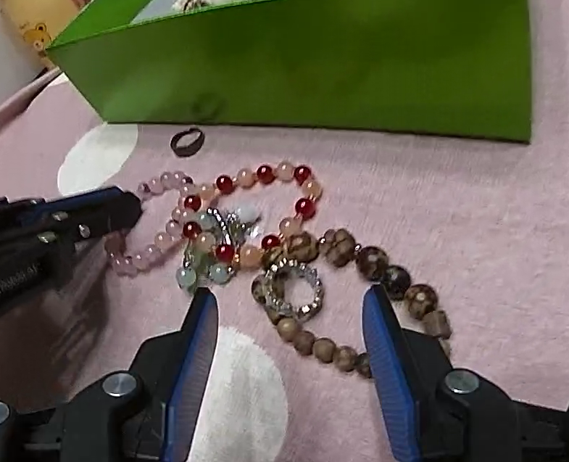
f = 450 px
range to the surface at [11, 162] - 13.3 inches
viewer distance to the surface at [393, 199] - 6.8 inches
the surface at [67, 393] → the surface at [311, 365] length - 4.6 inches
